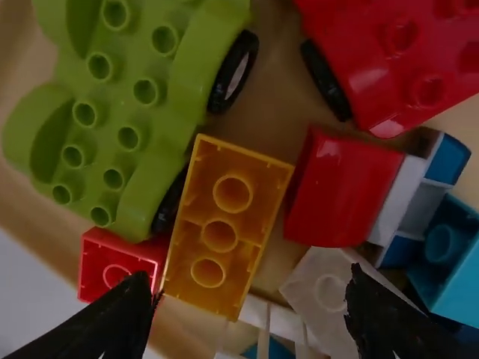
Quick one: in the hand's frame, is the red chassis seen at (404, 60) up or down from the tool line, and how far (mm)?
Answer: 68 mm up.
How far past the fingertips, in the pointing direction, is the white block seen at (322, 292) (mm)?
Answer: ~8 mm.
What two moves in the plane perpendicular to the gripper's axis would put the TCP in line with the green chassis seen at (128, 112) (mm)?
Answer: 41 mm to the left / 50 mm up.
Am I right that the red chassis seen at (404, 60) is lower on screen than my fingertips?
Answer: No.
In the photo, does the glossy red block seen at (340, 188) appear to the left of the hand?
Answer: No.
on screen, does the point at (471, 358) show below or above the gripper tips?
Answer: Below.
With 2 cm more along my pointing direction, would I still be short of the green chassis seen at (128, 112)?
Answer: Yes.
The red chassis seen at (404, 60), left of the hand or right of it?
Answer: Right.
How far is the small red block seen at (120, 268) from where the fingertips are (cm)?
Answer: ~5.4 cm.
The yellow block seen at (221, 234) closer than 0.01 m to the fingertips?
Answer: No.
